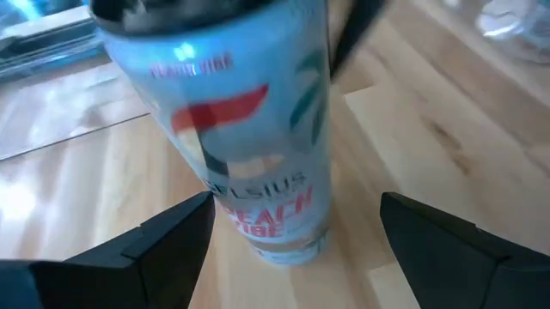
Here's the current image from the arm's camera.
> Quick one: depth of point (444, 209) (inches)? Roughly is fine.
About 7 inches
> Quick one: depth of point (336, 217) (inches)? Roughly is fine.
About 7 inches
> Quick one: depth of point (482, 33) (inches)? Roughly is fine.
About 11 inches
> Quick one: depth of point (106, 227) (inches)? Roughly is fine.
About 8 inches
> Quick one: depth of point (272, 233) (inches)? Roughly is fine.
About 5 inches
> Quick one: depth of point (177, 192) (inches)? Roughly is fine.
About 9 inches
